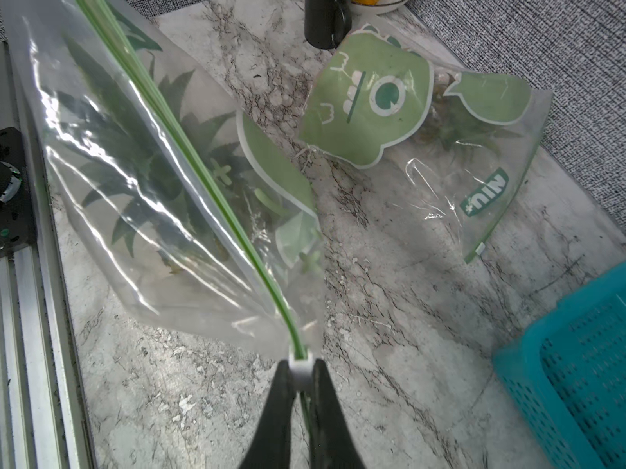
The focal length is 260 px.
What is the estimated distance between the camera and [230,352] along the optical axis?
1.026ft

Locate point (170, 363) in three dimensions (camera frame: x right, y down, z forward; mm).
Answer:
(-168, 141, 305)

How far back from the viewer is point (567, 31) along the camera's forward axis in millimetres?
380

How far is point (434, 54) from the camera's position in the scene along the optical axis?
0.495 meters

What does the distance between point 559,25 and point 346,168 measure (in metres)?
0.355

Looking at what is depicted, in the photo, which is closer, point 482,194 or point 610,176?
point 482,194

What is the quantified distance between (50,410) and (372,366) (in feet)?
1.194

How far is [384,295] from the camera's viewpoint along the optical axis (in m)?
0.346

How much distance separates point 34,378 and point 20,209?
8.38 inches

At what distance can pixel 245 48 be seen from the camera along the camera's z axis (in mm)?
478

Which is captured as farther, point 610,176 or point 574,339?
point 610,176

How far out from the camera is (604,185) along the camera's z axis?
41.1 centimetres

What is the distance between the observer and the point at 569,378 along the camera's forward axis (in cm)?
32.1

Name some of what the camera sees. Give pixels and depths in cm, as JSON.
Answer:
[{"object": "white slider", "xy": [299, 362], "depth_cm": 8.8}]

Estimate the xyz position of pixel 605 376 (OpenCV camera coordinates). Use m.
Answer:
(0.339, 0.154, 0.324)

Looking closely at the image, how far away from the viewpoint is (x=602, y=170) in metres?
0.407

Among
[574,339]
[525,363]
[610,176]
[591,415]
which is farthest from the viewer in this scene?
[610,176]

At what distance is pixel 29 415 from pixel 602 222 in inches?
30.31
